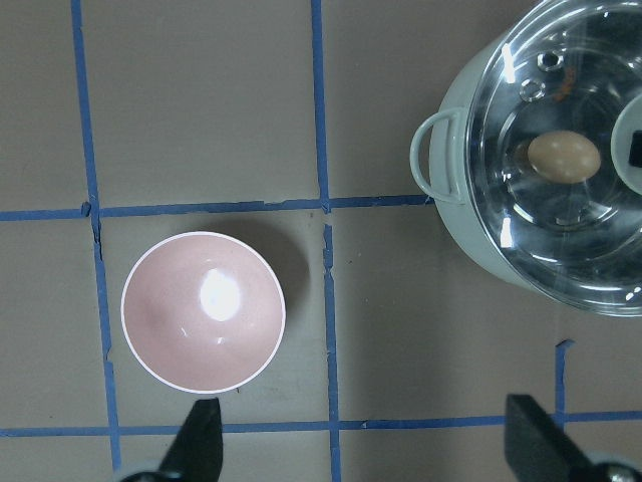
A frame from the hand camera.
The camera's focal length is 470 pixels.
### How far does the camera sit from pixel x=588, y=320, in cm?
47.8

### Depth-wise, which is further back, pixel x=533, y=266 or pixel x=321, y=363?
pixel x=321, y=363

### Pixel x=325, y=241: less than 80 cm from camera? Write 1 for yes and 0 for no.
1

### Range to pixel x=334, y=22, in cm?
45.5

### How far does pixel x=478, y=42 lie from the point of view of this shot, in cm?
45.3

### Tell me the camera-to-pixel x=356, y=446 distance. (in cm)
49.8

